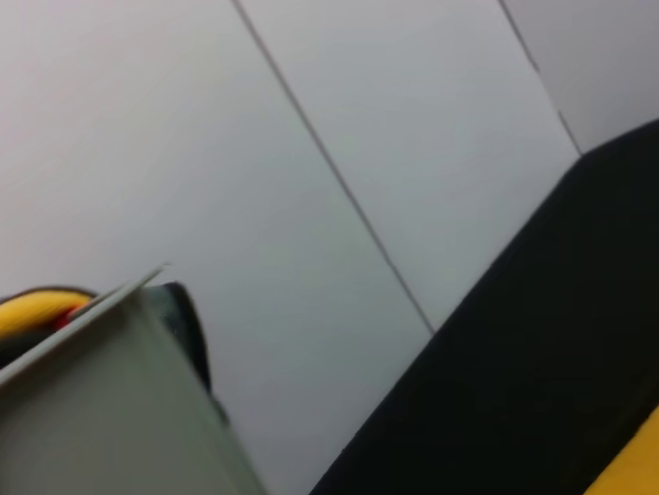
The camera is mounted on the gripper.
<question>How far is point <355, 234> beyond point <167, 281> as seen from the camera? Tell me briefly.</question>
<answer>Looks like 103 mm.</answer>
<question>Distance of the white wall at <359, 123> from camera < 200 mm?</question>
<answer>nope</answer>
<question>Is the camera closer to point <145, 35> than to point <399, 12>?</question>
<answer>yep</answer>
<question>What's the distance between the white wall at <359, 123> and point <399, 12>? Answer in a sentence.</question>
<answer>I'd say 131 mm.</answer>
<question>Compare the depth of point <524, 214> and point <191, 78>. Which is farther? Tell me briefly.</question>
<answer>Point <524, 214>.</answer>
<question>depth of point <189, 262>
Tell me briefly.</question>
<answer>Around 455 mm.</answer>
